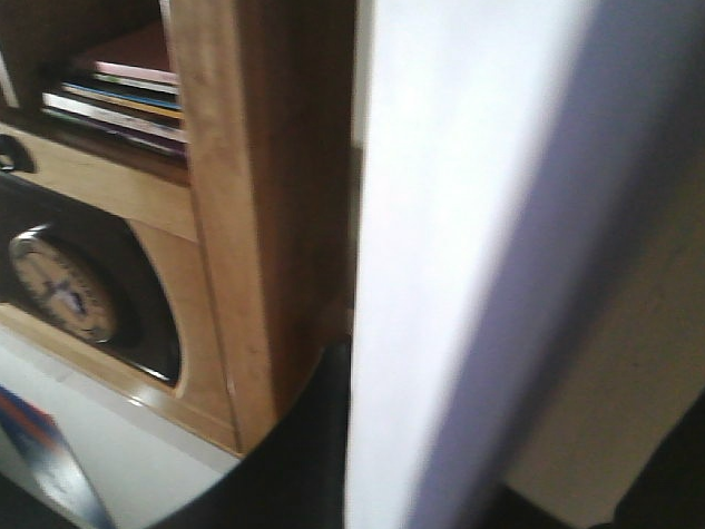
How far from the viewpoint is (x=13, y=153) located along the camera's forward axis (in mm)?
677

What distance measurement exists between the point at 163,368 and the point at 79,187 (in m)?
0.30

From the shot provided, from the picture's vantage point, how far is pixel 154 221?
2.030 feet

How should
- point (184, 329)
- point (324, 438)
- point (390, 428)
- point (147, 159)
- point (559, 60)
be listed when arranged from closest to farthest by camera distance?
point (559, 60) → point (390, 428) → point (324, 438) → point (147, 159) → point (184, 329)

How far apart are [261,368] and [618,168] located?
0.66 metres

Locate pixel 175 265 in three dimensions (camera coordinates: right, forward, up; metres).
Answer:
(-0.208, 0.652, -0.001)

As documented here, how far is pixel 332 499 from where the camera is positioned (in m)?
0.08

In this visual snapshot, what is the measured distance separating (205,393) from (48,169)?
0.37 metres

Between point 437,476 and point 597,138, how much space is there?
41mm

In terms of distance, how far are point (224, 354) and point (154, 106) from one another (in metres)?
0.32

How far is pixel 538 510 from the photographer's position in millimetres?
82

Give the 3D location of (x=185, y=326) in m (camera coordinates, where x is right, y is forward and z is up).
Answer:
(-0.217, 0.727, -0.081)

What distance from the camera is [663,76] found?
1.95 inches

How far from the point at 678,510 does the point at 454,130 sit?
230 millimetres

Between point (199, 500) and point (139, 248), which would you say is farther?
point (139, 248)

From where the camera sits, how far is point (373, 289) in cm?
6.7

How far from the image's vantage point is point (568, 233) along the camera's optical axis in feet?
0.17

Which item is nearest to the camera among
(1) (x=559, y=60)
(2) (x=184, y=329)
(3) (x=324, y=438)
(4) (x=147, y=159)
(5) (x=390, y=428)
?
(1) (x=559, y=60)

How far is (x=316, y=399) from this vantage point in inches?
3.92

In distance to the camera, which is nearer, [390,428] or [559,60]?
[559,60]

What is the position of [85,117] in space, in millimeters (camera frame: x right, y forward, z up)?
(-313, 649, 173)

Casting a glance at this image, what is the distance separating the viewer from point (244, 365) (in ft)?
2.30

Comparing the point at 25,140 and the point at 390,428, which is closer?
the point at 390,428
